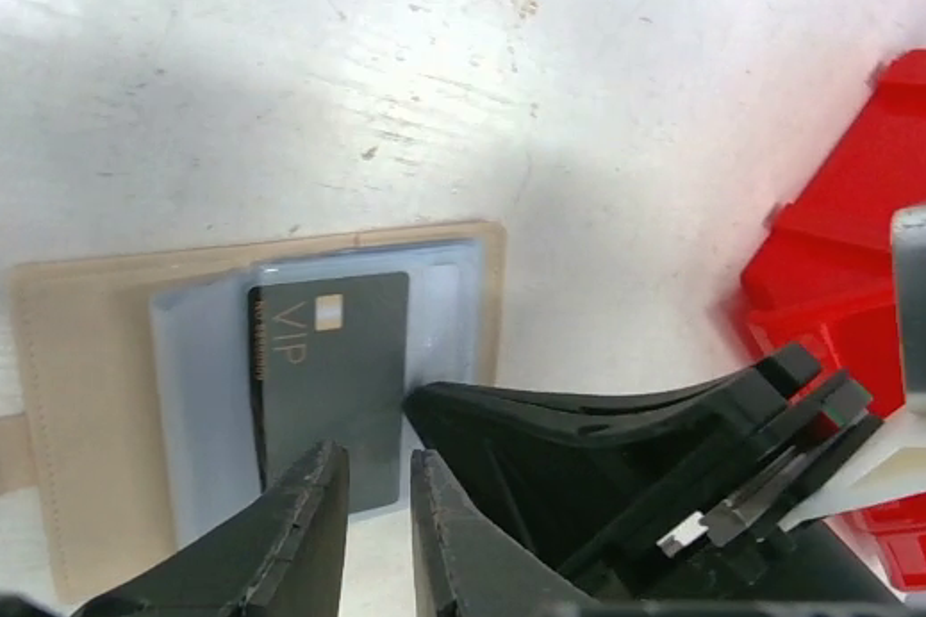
Relative to the gripper, is the dark grey VIP credit card positioned on the left or the right in this image? Left
I need the small tan-brown folding card holder at (77, 446) at the dark grey VIP credit card. Do I move it left or right in the picture? Right
in the photo, does the dark grey VIP credit card have to go down or up to get to the small tan-brown folding card holder at (77, 446)? Down
